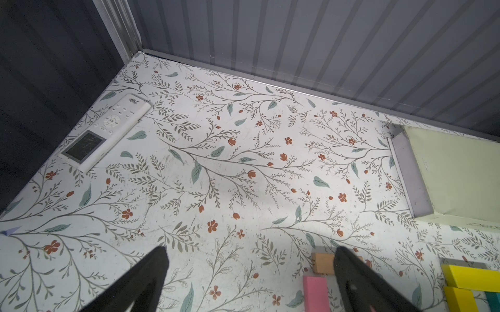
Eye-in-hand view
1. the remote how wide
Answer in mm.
Just about 55 millimetres.
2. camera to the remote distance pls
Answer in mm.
Its depth is about 302 millimetres.
